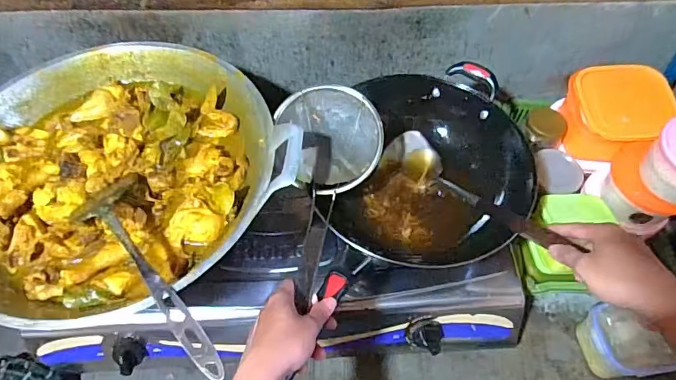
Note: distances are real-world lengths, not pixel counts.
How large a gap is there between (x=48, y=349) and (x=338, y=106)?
0.523m

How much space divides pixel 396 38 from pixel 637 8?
38.3 centimetres

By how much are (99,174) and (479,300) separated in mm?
559

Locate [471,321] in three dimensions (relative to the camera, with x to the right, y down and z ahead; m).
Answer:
(0.191, 0.189, 0.685)

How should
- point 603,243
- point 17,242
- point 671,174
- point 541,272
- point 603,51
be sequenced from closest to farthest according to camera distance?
point 603,243
point 17,242
point 671,174
point 541,272
point 603,51

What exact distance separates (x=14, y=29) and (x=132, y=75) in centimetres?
21.6

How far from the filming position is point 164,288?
0.500 m

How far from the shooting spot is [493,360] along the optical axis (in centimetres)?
74.1

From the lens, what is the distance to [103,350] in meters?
0.649

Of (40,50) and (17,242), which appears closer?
(17,242)

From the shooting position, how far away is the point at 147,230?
603 mm

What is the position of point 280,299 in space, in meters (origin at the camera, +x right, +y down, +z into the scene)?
(-0.059, 0.113, 0.488)

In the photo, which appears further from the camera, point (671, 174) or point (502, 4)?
point (502, 4)

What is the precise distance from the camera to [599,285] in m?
0.427

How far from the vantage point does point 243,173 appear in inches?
25.68

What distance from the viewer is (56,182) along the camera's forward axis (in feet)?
2.047

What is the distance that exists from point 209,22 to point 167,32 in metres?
0.072

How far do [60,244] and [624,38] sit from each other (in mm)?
924

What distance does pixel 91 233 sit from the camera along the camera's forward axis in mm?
599

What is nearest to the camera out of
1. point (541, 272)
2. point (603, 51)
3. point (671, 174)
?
point (671, 174)

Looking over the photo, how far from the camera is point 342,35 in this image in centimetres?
78.6

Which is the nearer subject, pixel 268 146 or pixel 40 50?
pixel 268 146

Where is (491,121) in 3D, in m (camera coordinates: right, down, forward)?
(0.232, -0.104, 0.724)
